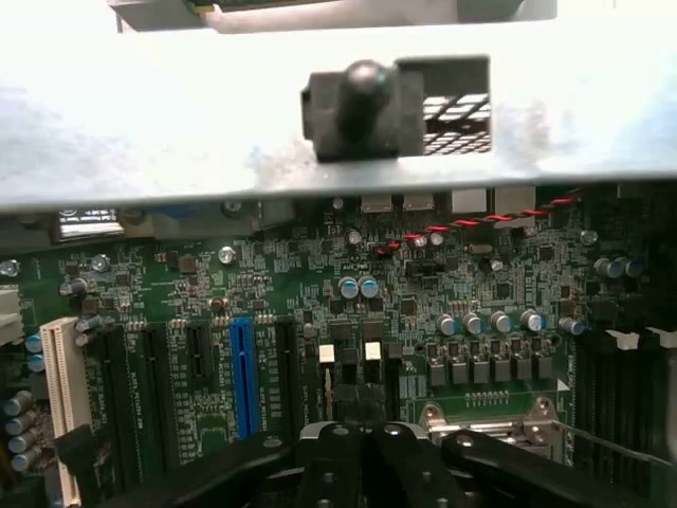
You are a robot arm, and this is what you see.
Along the viewing axis, point (511, 372) lies beyond point (193, 150) by 160 mm.
Measured point to point, point (55, 167) and point (193, 150) are 14 mm apart.
Judging by eye, point (439, 223) is 193 mm from the camera.
